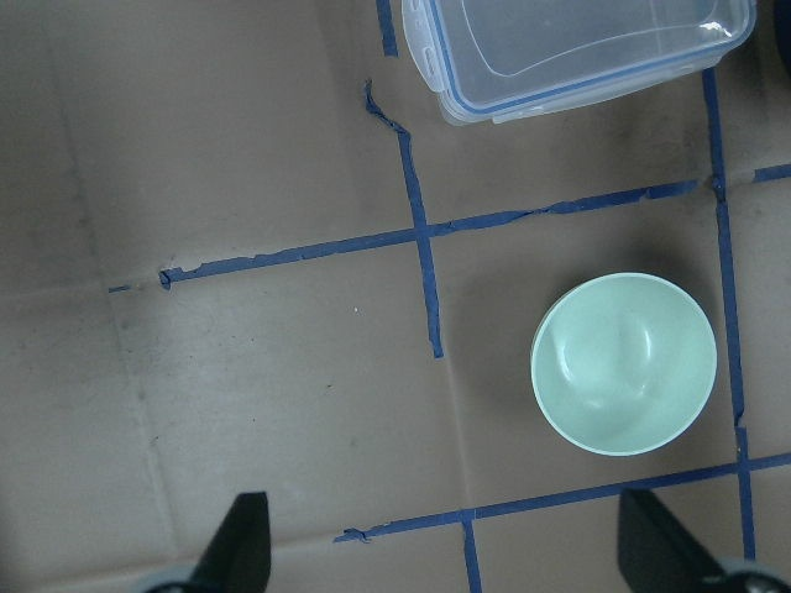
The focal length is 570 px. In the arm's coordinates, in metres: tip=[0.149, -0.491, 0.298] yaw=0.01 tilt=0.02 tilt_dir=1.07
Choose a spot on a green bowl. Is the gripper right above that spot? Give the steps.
Green bowl: pixel (624, 349)
Where the gripper would land: (410, 342)
Offset right in the image ≈ 0.173 m
Offset up in the image ≈ -0.009 m
Image right, in the arm's axes = (cos(yaw), sin(yaw)) = (cos(0.01), sin(0.01)) = (1.000, 0.010)
Image up, in the arm's axes = (-sin(yaw), cos(yaw)) = (-0.010, 1.000)
Move = offset right · image right + offset up · image up = 0.173 · (1.000, 0.010) + (-0.009) · (-0.010, 1.000) = (0.173, -0.007) m
Goal = tip + move = (0.149, -0.491) + (0.173, -0.007) = (0.322, -0.498) m
Length of the move = √(0.173² + (-0.007)²) = 0.173 m
Lined up (within 0.02 m)? 0.173 ≥ 0.02, so no
